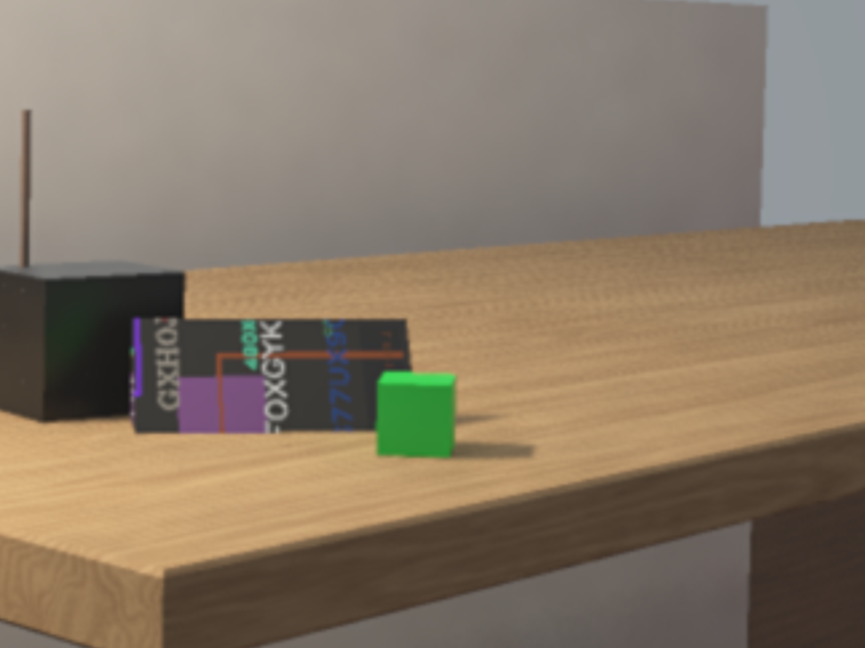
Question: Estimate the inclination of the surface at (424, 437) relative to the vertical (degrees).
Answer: 0

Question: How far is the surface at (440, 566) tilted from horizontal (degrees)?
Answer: 90

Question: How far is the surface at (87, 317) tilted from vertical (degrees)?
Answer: 0

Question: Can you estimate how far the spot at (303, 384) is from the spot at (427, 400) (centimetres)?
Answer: 8

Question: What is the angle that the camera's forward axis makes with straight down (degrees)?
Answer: 83

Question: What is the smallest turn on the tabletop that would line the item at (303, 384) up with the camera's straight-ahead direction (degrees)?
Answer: 79

